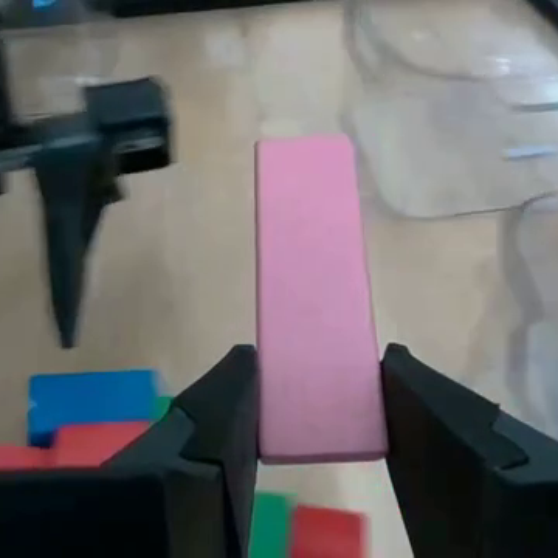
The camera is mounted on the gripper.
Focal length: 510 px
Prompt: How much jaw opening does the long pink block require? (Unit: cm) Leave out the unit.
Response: 2.4

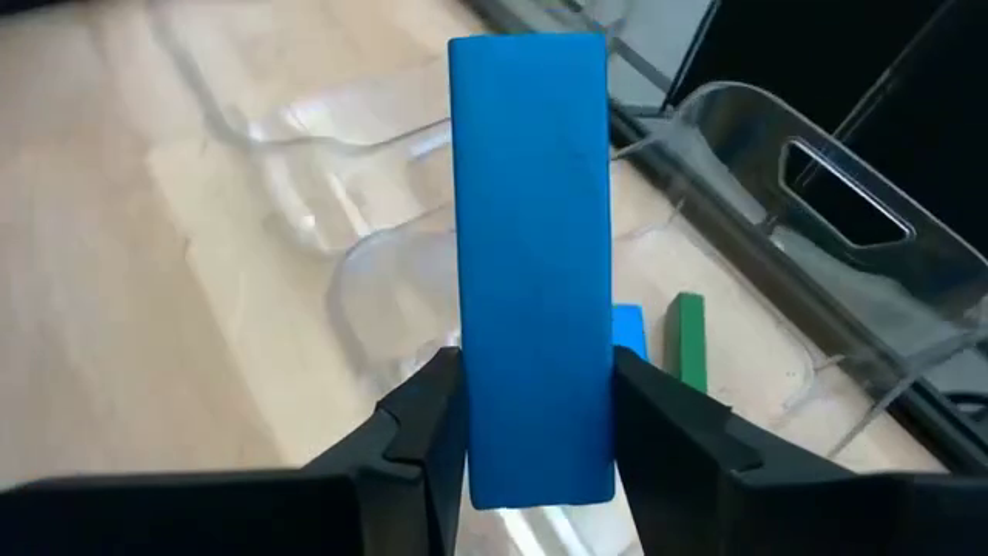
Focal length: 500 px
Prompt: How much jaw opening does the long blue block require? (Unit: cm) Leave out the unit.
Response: 2.9

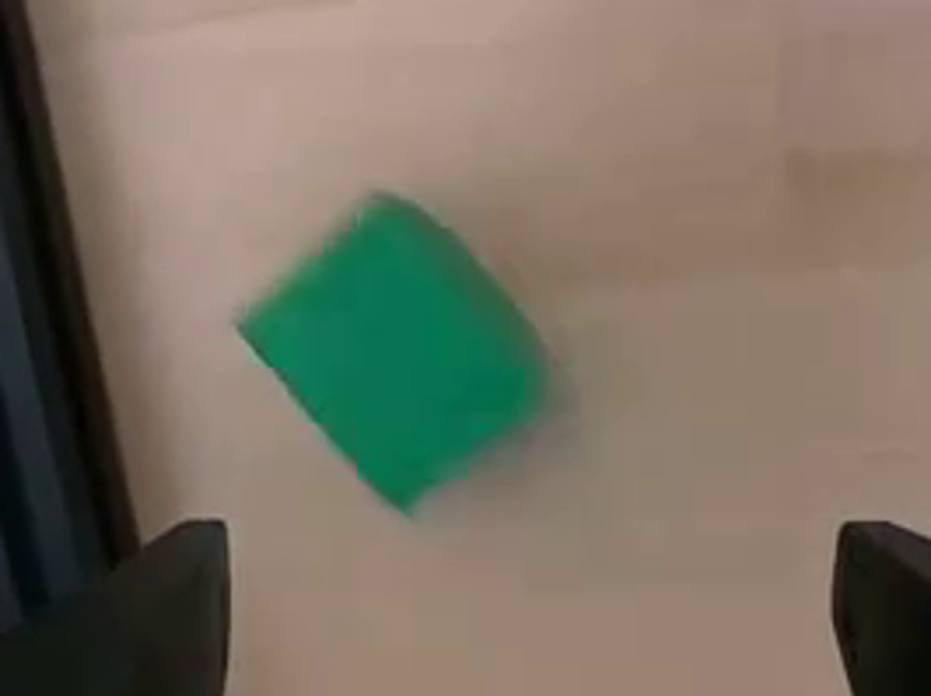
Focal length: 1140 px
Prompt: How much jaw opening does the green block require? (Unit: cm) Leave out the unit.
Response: 3.8

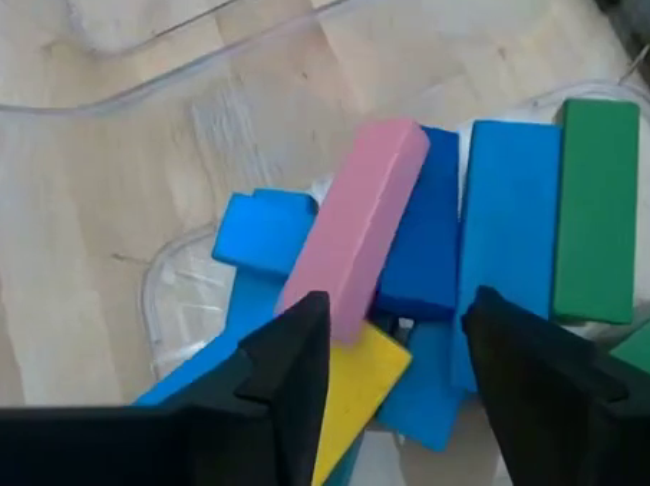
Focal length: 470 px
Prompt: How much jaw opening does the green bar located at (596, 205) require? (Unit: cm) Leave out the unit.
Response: 2.5

